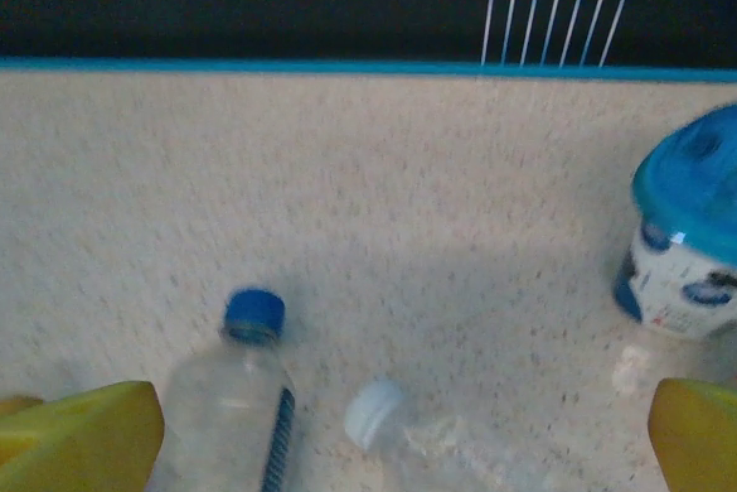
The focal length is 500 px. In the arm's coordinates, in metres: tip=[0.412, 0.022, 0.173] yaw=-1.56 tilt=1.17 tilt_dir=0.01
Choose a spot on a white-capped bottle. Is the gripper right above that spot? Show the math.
White-capped bottle: at (427, 458)
Where the gripper would land: below the image
Error right in the image ≈ 0.013 m
Error up in the image ≈ 0.036 m
Image right, in the arm's axes = (cos(yaw), sin(yaw)) = (cos(-1.56), sin(-1.56)) = (0.011, -1.000)
Image up, in the arm's axes = (-sin(yaw), cos(yaw)) = (1.000, 0.011)
Move = error right × image right + error up × image up = 0.013 × (0.011, -1.000) + 0.036 × (1.000, 0.011) = (0.036, -0.013) m
New position = tip + move = (0.412, 0.022) + (0.036, -0.013) = (0.448, 0.009) m
Length of the move = √(0.036² + (-0.013)²) = 0.038 m
Lined up (within 0.02 m)? 0.038 ≥ 0.02, so no
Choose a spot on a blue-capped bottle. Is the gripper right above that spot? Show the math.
Blue-capped bottle: at (229, 414)
Where the gripper would land: below the image
Error right in the image ≈ -0.089 m
Error up in the image ≈ 0.058 m
Image right, in the arm's axes = (cos(yaw), sin(yaw)) = (cos(-1.56), sin(-1.56)) = (0.011, -1.000)
Image up, in the arm's axes = (-sin(yaw), cos(yaw)) = (1.000, 0.011)
Move = error right × image right + error up × image up = -0.089 × (0.011, -1.000) + 0.058 × (1.000, 0.011) = (0.057, 0.090) m
New position = tip + move = (0.412, 0.022) + (0.057, 0.090) = (0.469, 0.112) m
Length of the move = √(0.057² + 0.090²) = 0.107 m
Lined up (within 0.02 m)? 0.107 ≥ 0.02, so no
